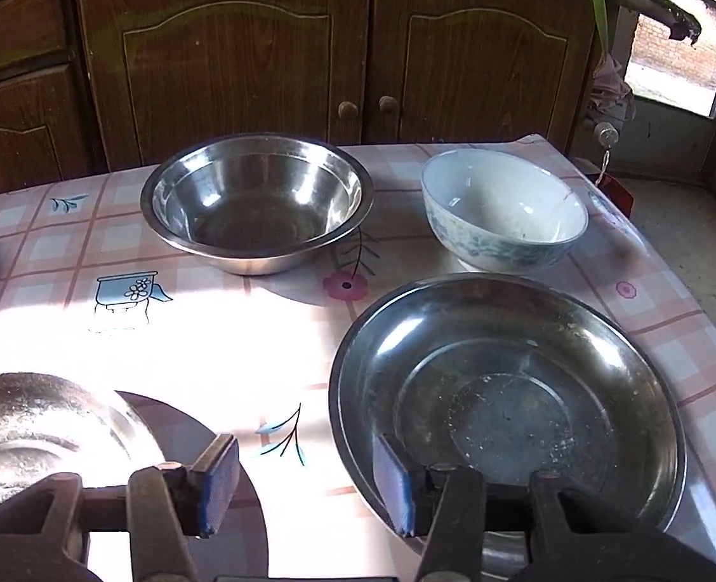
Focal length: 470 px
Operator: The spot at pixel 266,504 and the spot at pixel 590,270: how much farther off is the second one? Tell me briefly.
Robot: 6.3 in farther.
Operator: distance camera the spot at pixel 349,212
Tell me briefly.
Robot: About 13.6 in.
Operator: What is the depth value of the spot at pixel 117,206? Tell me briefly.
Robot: I'd estimate 15.4 in.
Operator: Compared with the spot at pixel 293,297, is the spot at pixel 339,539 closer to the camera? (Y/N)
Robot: Y
